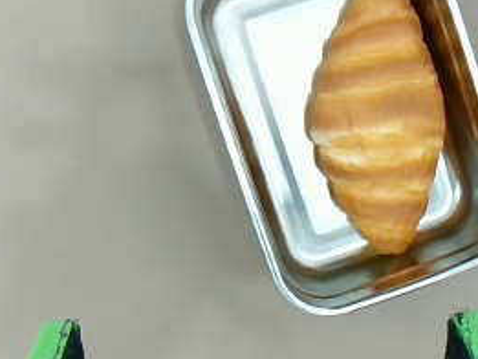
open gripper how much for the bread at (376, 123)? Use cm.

About 6.9 cm

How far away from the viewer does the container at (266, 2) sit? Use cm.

About 35.6 cm

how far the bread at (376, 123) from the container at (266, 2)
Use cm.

About 9.2 cm

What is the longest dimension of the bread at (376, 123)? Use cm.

About 12.5 cm

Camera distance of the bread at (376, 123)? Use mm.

About 321 mm

